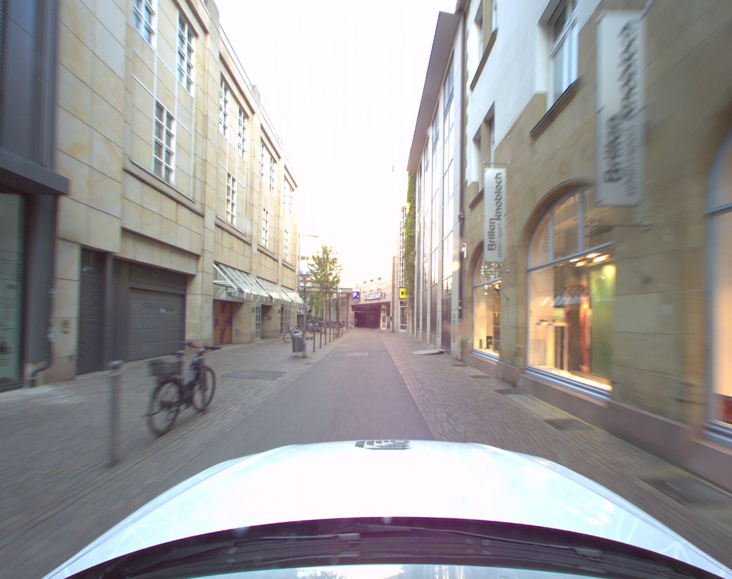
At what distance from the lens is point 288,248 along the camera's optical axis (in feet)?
93.3

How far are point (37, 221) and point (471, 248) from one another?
10.6m

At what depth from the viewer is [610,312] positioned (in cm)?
421

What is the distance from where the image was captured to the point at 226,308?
18286 millimetres

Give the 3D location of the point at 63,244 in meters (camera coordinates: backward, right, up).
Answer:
(-7.75, -6.66, 0.95)

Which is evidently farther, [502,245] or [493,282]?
[493,282]

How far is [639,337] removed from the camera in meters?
3.73

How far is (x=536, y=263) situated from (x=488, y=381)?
2.84 meters

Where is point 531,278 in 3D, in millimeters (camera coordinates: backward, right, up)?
(-7219, 3634, 232)

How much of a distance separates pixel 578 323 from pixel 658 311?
2713 millimetres

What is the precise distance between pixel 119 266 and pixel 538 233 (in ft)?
37.6

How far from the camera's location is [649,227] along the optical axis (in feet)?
12.1

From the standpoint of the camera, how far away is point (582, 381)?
5.04 meters

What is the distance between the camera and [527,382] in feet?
21.2

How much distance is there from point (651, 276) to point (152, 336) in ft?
44.2

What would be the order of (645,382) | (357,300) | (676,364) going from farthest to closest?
1. (357,300)
2. (645,382)
3. (676,364)

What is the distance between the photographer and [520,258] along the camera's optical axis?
7.23 metres

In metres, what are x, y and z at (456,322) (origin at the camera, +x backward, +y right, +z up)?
(-11.79, 3.26, -1.17)

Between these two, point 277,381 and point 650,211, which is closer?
point 650,211

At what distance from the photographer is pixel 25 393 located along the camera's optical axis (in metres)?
6.48

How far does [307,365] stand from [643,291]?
31.7ft

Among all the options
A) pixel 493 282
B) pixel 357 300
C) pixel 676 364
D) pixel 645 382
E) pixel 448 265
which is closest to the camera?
pixel 676 364
